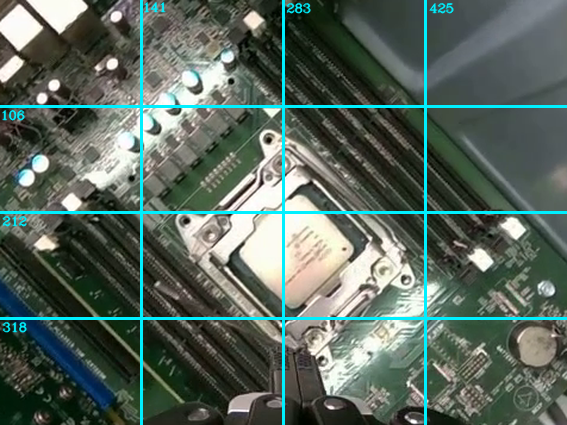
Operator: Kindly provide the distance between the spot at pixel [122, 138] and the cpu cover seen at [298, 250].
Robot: 3.8 inches
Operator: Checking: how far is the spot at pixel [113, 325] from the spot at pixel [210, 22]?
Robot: 5.7 inches
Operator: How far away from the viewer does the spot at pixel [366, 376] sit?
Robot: 9.1 inches
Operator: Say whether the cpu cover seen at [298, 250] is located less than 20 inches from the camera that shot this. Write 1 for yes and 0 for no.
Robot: 1
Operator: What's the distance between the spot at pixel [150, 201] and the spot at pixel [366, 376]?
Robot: 5.3 inches
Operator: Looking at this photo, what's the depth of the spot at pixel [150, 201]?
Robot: 8.8 inches
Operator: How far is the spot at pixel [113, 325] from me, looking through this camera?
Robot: 7.7 inches
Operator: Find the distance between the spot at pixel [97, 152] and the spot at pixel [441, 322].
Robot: 7.3 inches
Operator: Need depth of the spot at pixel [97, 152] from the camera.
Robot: 8.7 inches
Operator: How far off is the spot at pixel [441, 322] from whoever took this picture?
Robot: 9.2 inches
